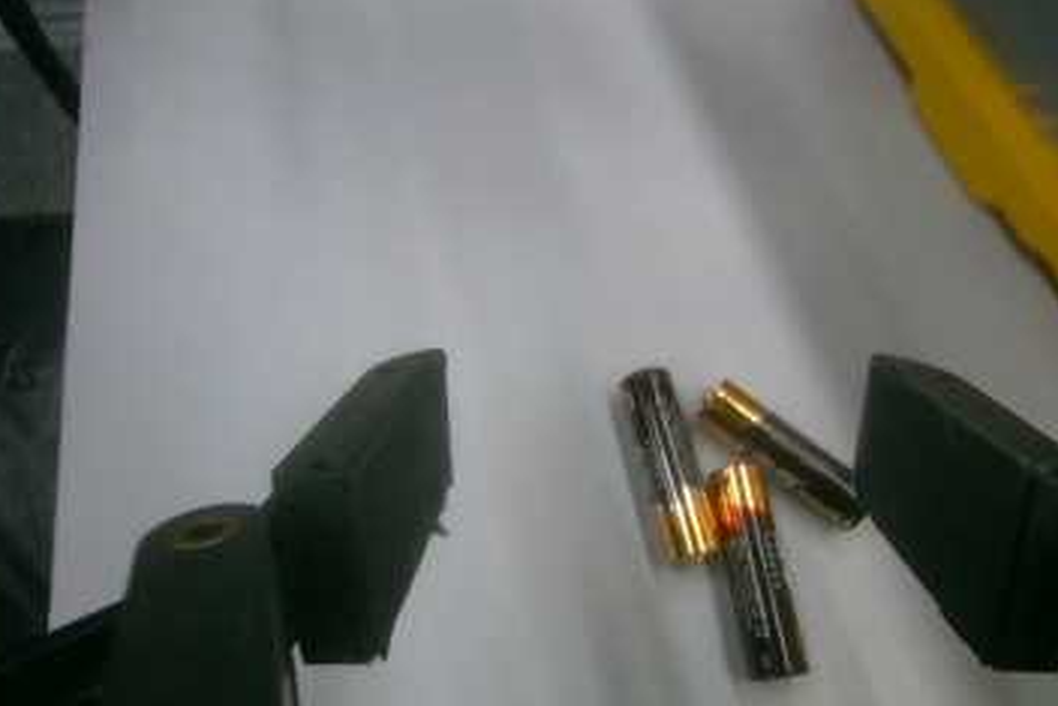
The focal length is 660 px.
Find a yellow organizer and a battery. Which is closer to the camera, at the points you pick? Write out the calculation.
Yellow organizer: pixel (1053, 178), depth ~ 20.9 cm
Battery: pixel (668, 461), depth ~ 16.1 cm
Comparison: 16.1 < 20.9
Closer: battery
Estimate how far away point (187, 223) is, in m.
0.18
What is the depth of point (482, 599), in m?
0.15
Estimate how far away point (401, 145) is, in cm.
20.6
